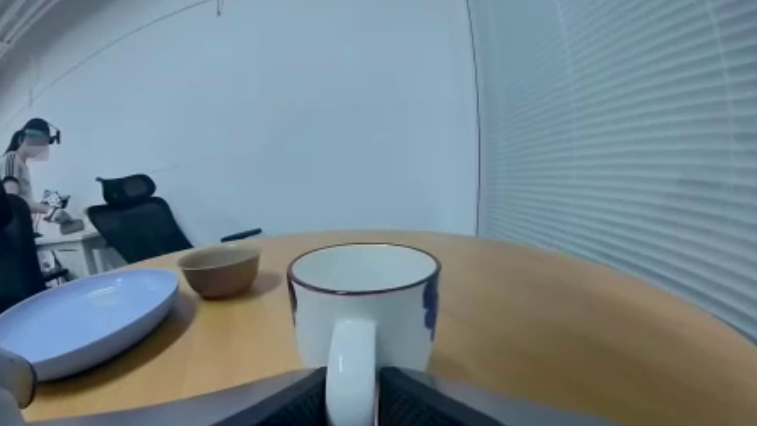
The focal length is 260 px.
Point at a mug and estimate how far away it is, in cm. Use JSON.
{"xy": [367, 299], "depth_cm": 10.4}
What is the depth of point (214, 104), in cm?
126.2
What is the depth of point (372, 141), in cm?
128.3
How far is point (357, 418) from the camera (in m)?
0.082
